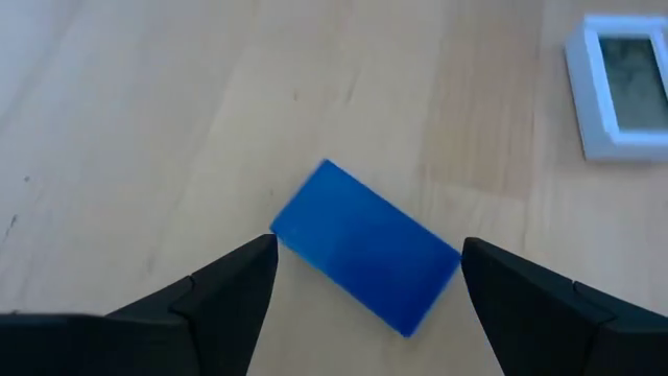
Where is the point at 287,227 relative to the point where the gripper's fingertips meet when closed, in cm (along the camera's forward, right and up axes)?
(1.2, -2.8, 0.6)

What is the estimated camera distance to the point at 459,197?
0.140m

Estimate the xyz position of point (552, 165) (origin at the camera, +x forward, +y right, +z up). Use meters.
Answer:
(0.143, 0.092, 0.011)

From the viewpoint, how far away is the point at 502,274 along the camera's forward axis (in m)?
0.083

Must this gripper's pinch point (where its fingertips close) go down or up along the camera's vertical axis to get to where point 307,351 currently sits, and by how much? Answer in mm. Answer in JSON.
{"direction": "down", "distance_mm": 40}

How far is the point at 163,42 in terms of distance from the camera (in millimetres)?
169

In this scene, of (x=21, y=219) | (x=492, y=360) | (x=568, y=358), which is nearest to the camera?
(x=568, y=358)

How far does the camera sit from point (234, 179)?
0.146 meters

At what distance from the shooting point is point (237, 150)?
15.0 cm

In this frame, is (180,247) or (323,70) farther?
(323,70)

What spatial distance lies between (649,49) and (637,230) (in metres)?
0.078

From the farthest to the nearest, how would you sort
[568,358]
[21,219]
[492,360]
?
[21,219], [492,360], [568,358]

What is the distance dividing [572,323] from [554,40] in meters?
0.154

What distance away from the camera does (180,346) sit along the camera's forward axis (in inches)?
2.16

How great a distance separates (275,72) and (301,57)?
0.015 meters

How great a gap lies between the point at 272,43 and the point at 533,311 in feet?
0.512

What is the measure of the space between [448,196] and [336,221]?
0.051 m

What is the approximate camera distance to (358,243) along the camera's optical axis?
119 mm

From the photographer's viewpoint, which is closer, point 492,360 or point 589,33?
point 492,360

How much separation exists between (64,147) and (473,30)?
20.1 cm

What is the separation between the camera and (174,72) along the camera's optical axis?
6.44 inches

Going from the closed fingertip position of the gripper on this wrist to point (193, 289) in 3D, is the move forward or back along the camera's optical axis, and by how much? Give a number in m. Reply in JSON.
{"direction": "back", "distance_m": 0.041}

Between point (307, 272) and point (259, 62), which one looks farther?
point (259, 62)

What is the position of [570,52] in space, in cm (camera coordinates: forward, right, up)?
(15.5, 10.8, 6.4)

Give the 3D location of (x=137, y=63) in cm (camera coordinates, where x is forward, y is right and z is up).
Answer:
(16.6, -9.9, 6.3)

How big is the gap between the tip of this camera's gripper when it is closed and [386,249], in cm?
1.1

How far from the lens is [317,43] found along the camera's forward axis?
0.545 feet
